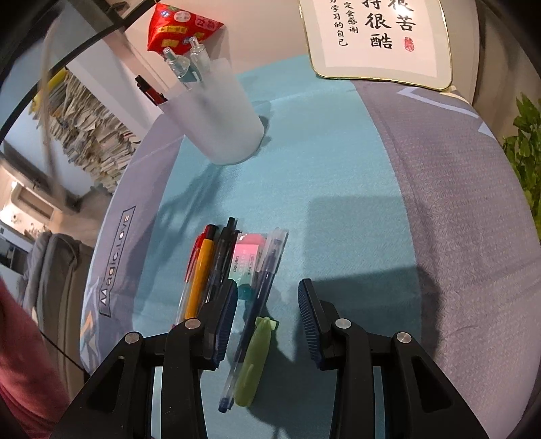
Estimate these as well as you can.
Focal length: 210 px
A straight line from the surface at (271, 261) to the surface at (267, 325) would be 1.7 in long.
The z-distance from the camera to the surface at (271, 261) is 5.5 in.
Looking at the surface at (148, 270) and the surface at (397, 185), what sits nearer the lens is the surface at (397, 185).
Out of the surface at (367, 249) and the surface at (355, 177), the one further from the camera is the surface at (355, 177).
